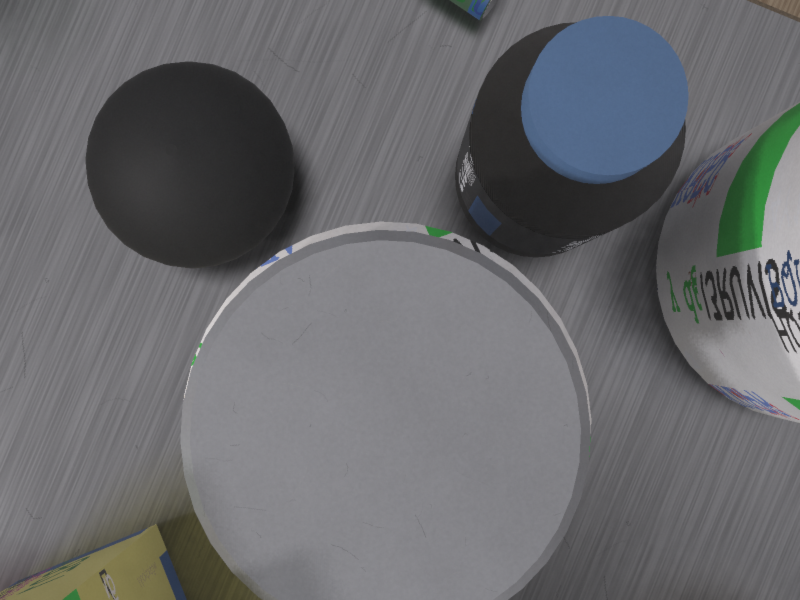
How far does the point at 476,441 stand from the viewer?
0.659ft

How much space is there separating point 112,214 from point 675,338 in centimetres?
15.5

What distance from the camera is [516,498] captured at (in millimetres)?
201

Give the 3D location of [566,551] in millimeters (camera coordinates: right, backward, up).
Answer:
(47, -329, -71)

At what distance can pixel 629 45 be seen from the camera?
21.7 centimetres

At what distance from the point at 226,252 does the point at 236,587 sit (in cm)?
9.9

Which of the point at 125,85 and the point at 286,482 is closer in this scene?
the point at 286,482

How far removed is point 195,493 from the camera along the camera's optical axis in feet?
0.66

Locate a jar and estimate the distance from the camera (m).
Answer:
[386,421], 0.201 m

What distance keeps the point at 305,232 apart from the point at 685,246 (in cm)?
10.6

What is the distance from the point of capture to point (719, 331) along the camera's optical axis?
10.79 inches

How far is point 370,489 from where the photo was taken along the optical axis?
201mm

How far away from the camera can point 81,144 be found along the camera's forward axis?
13.07 inches

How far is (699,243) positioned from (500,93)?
0.07m

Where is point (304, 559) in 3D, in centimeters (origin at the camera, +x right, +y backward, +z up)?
(-1.6, -20.0, -4.5)

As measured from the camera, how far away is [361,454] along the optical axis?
201 mm

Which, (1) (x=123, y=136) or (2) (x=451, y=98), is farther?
(2) (x=451, y=98)
